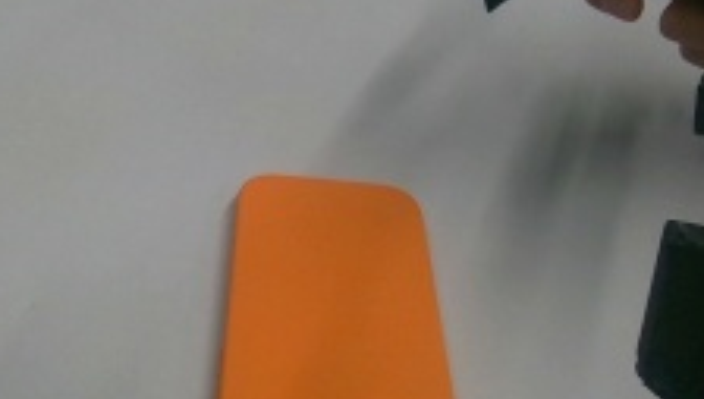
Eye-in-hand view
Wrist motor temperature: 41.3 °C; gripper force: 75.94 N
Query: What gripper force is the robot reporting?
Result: 75.94 N
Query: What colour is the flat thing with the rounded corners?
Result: Bright orange
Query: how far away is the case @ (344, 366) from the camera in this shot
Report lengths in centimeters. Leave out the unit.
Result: 22.4
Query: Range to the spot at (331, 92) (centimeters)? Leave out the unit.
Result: 35.1
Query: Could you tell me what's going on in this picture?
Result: A flat orange object with rounded corners lies on a pale grey surface, with dark pieces along the right side and what look like fingertips at the top right.
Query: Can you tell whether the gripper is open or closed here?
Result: No, too little of the gripper is clearly in view to tell whether it is open or closed.
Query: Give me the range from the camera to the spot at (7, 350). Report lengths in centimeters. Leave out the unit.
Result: 21.5
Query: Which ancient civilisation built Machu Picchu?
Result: Machu Picchu was built by the Inca.
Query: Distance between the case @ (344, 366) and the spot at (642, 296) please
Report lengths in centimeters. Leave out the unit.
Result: 13.5
